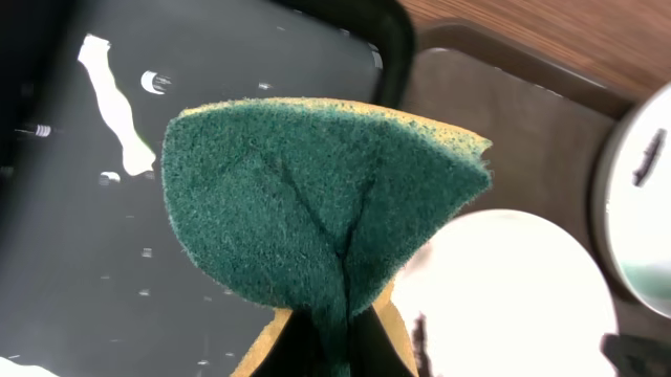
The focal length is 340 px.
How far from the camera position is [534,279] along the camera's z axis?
24.2 centimetres

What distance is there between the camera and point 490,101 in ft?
0.785

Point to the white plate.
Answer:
(515, 304)

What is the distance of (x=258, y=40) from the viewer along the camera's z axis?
201mm

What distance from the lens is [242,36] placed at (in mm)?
198

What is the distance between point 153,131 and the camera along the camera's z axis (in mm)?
187

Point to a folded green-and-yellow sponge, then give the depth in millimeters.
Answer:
(314,199), 74 millimeters

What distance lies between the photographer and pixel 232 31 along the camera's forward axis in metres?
0.197

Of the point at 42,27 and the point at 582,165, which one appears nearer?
the point at 42,27

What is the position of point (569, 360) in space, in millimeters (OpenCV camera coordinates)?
(171, 126, 246)

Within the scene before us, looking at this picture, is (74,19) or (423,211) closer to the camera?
(423,211)

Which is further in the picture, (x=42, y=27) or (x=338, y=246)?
(x=42, y=27)

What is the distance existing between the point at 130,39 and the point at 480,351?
291 millimetres

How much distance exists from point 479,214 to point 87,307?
9.44 inches

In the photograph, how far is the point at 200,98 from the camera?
0.193m

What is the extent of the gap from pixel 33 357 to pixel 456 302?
24.2 centimetres

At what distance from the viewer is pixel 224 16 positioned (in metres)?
0.196

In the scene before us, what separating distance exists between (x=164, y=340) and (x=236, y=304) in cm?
4.2

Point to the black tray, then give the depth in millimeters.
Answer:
[85, 261], 178 millimeters

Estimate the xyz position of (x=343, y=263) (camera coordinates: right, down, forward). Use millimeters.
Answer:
(2, 16, 76)
